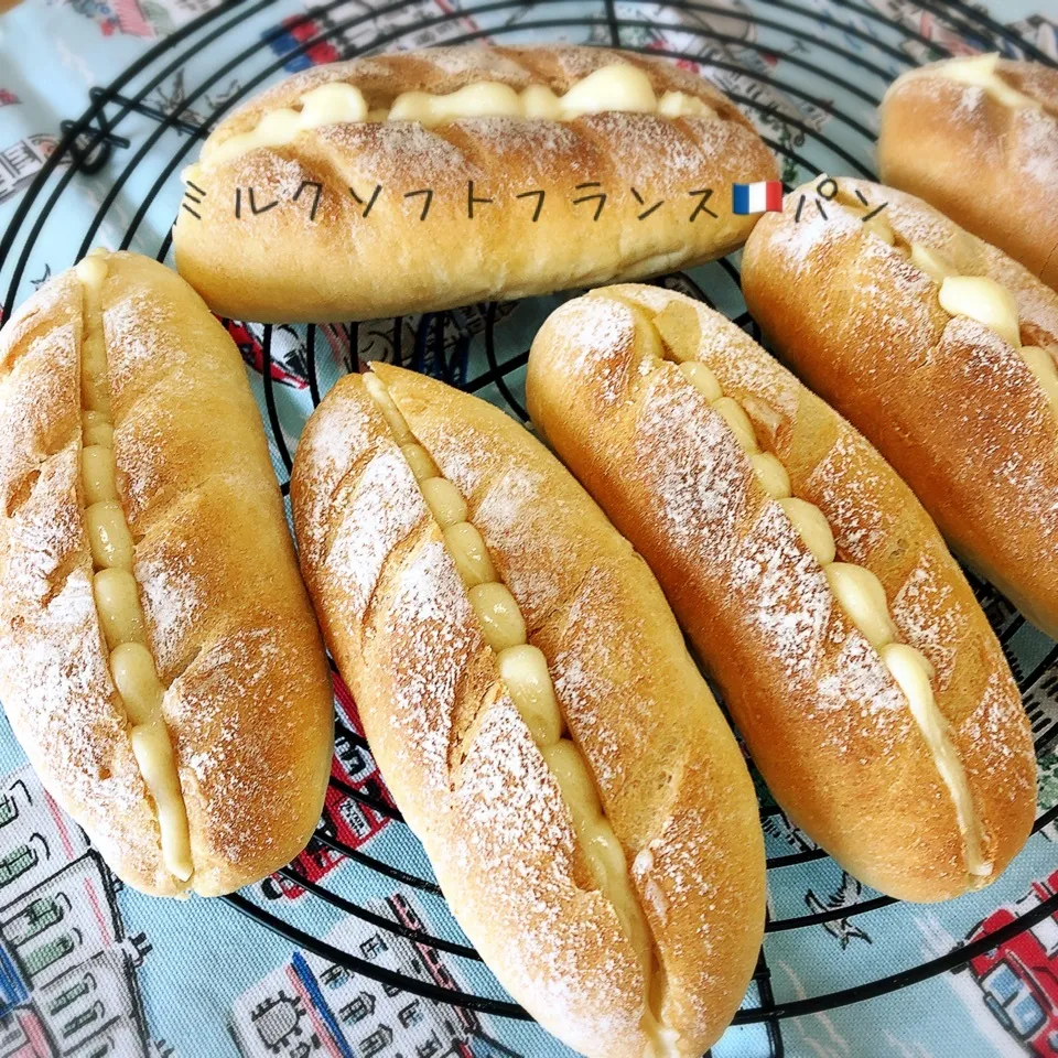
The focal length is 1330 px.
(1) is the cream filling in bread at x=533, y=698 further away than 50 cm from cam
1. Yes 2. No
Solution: 2. No
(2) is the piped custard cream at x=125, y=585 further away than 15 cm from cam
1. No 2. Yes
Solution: 2. Yes
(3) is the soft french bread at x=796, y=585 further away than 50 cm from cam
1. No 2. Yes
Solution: 1. No
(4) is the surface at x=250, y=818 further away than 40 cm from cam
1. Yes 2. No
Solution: 2. No
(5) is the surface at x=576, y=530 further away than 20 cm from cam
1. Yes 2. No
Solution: 1. Yes
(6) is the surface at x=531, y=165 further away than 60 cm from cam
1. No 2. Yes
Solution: 1. No
